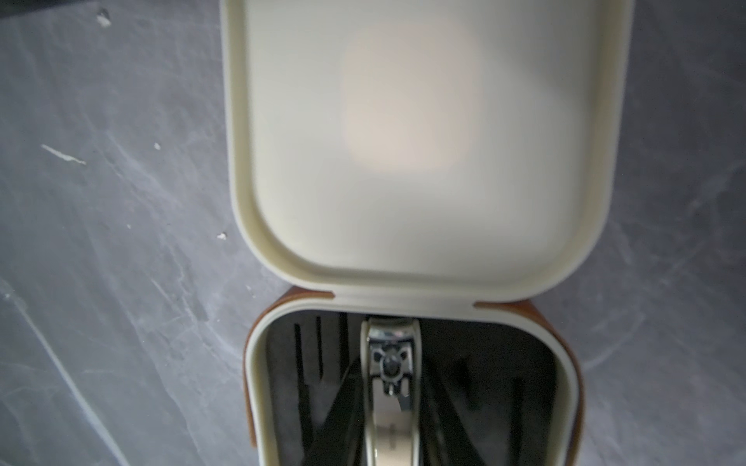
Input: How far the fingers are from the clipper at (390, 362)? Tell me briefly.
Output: Right now, the clipper at (390, 362) is 0.023 m from the gripper tips.
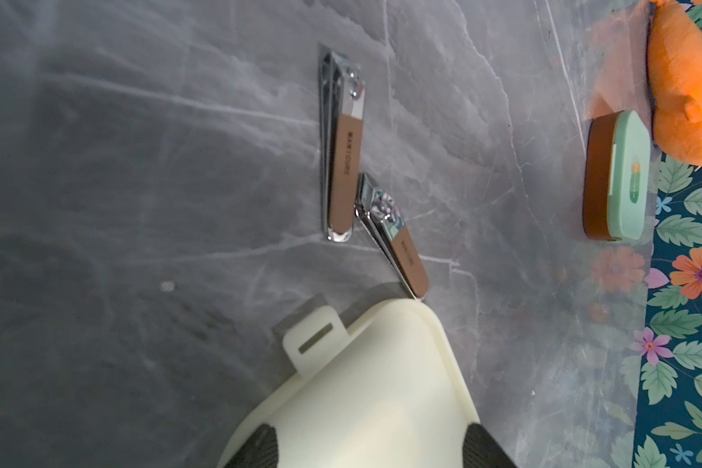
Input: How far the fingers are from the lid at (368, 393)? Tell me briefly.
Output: Right now, the lid at (368, 393) is 0.027 m from the gripper tips.
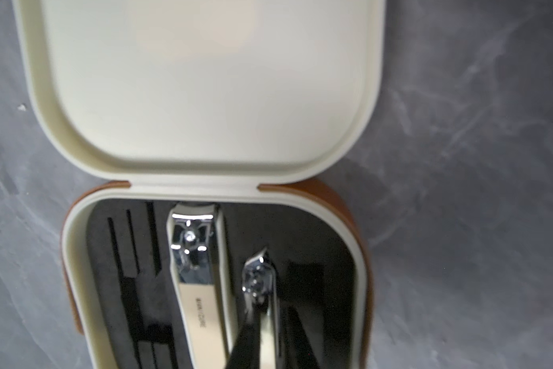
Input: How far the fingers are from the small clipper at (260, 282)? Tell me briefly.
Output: Right now, the small clipper at (260, 282) is 0.016 m from the gripper tips.
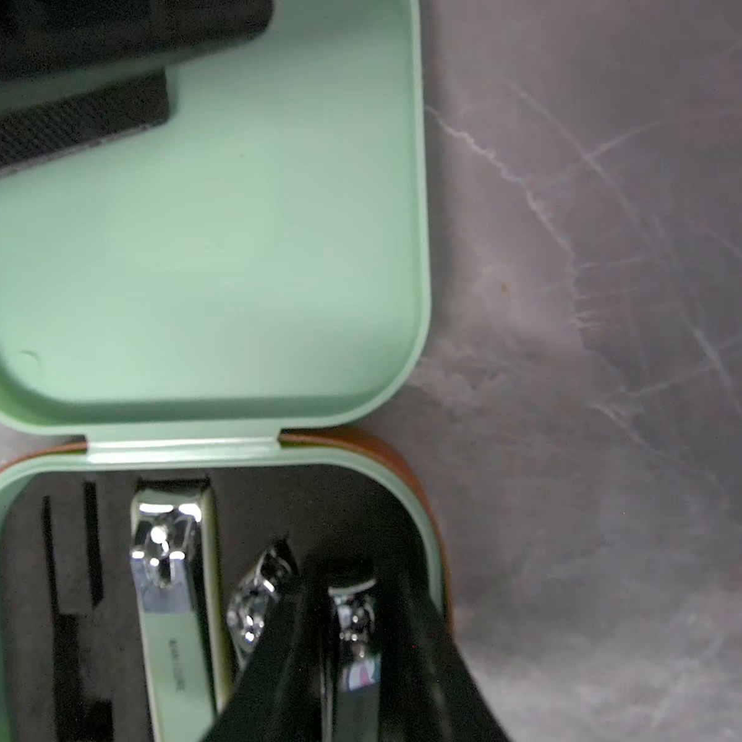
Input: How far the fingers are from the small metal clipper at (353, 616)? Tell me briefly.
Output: Right now, the small metal clipper at (353, 616) is 0.007 m from the gripper tips.
